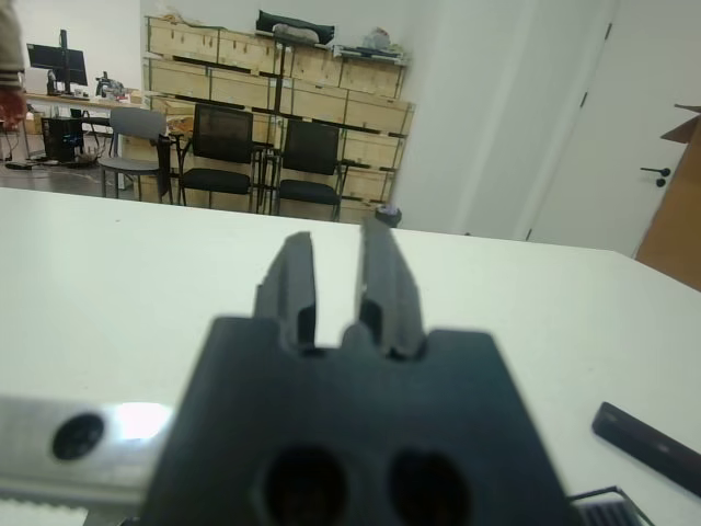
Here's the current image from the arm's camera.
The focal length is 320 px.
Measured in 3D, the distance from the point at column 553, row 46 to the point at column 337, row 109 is 1.5 m.
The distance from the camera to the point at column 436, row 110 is 2.4 m.
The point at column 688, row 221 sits 1.3 m from the camera.
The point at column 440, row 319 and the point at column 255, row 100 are 2.5 m apart.
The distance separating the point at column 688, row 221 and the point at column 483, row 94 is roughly 1.5 m.
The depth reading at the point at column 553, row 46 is 2.1 m.
